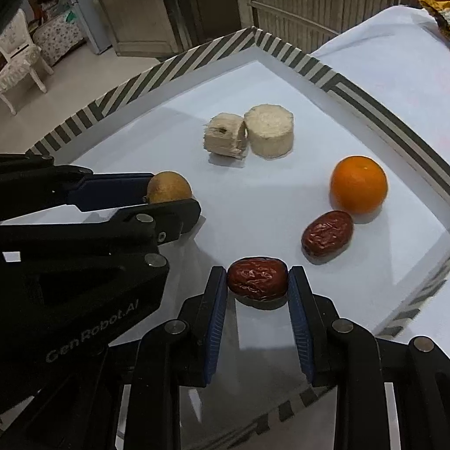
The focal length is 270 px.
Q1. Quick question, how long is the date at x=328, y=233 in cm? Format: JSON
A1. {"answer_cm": 2.8}

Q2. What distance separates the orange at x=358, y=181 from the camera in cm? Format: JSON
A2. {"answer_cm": 12.7}

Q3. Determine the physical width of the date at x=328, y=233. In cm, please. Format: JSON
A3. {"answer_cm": 1.9}

